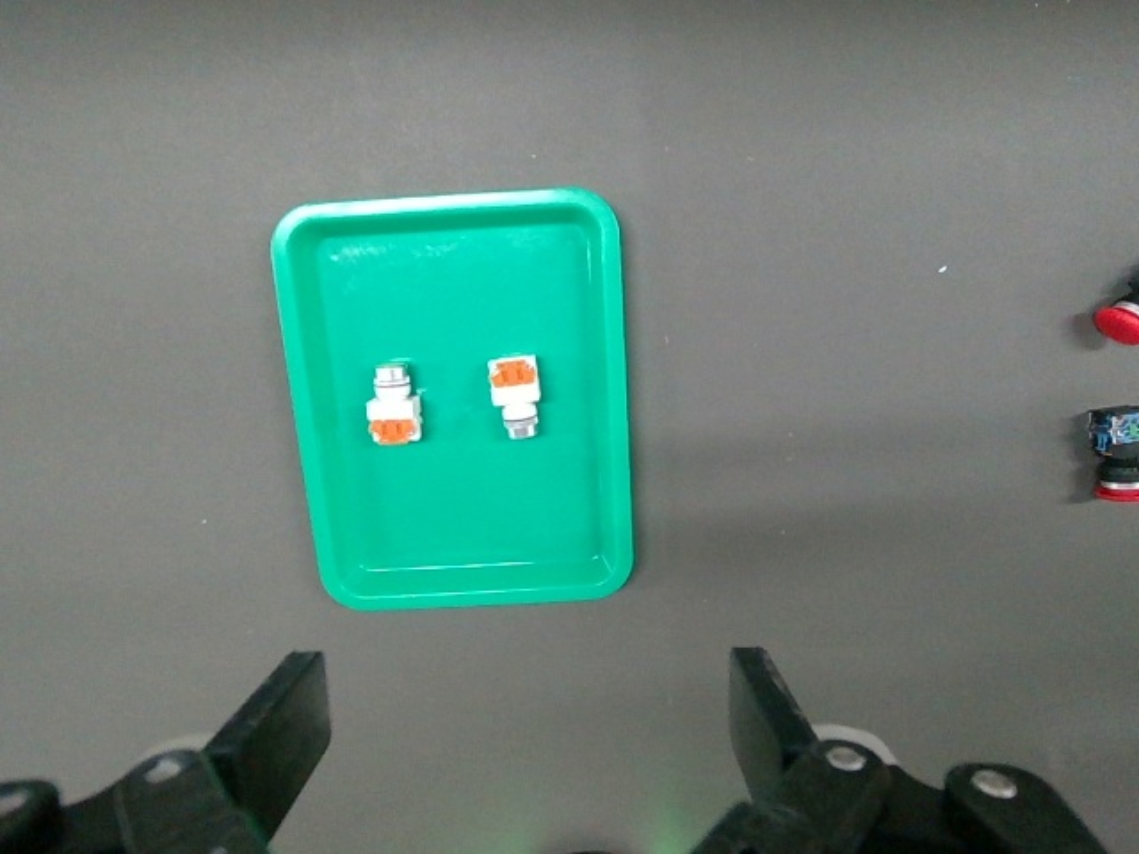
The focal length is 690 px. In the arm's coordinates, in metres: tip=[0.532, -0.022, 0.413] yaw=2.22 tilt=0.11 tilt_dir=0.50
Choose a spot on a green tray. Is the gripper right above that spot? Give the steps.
Green tray: at (440, 285)
Going straight down, the gripper lands at: (570, 412)
Gap right in the image ≈ -0.101 m
Gap up in the image ≈ 0.105 m
Image right, in the arm's axes = (cos(yaw), sin(yaw)) = (cos(2.22), sin(2.22)) = (-0.605, 0.797)
Image up, in the arm's axes = (-sin(yaw), cos(yaw)) = (-0.797, -0.605)
Move = gap right · image right + gap up · image up = -0.101 · (-0.605, 0.797) + 0.105 · (-0.797, -0.605) = (-0.023, -0.144) m
New position = tip + move = (0.532, -0.022) + (-0.023, -0.144) = (0.509, -0.166) m
Distance to move = √((-0.023)² + (-0.144)²) = 0.146 m
Lined up (within 0.02 m)? 0.146 ≥ 0.02, so no
